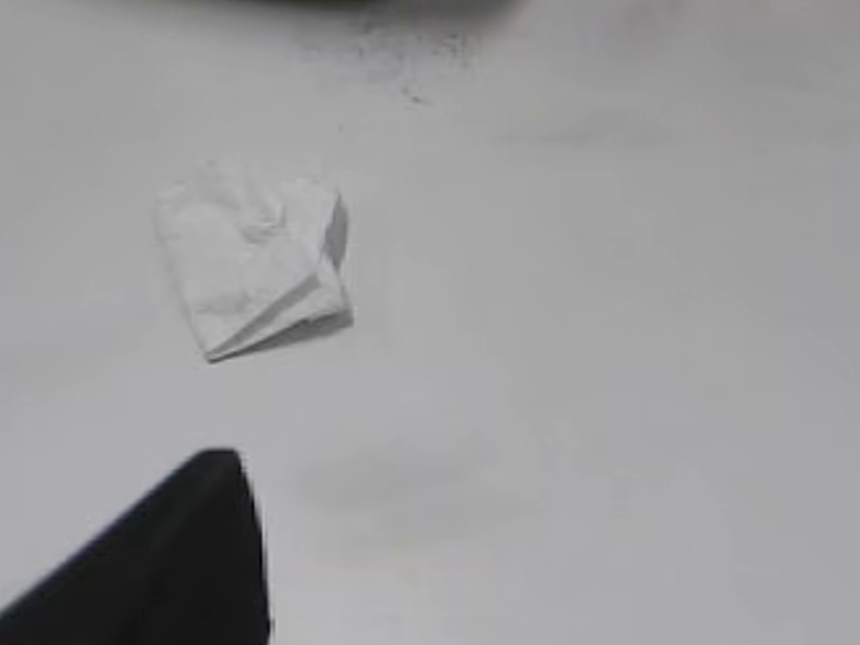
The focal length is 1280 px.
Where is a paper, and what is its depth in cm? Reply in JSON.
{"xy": [247, 242], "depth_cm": 40.0}
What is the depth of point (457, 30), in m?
0.461
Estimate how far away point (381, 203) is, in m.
0.412
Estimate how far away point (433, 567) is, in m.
0.337
